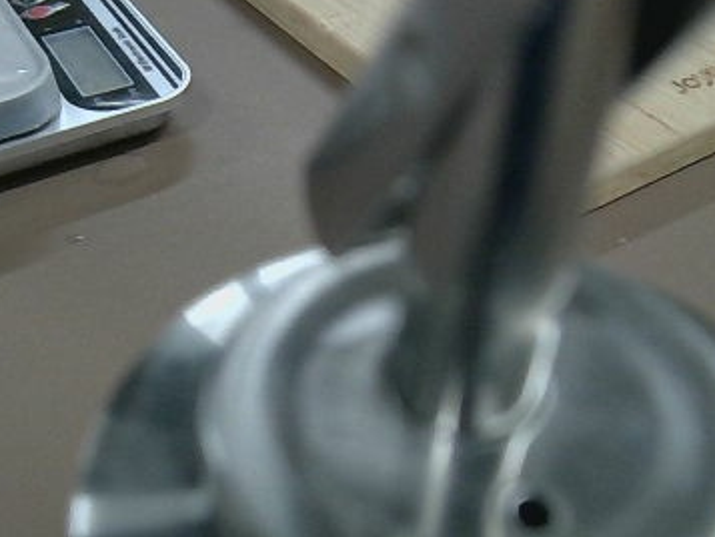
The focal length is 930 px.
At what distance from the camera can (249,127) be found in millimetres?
384

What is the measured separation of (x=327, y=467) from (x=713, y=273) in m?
0.24

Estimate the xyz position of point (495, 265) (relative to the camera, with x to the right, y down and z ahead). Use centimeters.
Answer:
(1.5, 0.0, 10.1)

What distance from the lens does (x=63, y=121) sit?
347 mm

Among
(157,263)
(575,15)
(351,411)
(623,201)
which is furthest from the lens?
(623,201)

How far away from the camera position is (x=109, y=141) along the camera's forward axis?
37.4 centimetres

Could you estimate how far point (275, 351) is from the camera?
0.438 feet

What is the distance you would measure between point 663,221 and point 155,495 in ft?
0.84

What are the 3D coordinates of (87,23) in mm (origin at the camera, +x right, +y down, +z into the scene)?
(-117, -106, 404)

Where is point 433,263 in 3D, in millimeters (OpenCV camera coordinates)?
(9, 0, 106)

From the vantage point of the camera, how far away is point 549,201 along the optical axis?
9.5cm

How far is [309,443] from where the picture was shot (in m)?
0.12

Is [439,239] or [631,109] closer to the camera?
[439,239]

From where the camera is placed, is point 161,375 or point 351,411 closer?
point 351,411

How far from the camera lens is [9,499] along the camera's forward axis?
247mm

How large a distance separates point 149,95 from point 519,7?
30.0cm

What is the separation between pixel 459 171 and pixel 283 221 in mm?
246

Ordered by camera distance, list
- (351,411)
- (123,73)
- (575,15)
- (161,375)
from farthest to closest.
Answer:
(123,73) > (161,375) > (351,411) > (575,15)

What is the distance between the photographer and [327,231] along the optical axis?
4.86 inches

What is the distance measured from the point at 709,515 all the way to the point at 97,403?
197mm

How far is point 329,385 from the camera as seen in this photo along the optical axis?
0.424ft

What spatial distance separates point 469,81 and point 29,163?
11.65 inches

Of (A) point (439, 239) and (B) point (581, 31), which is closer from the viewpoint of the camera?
(B) point (581, 31)
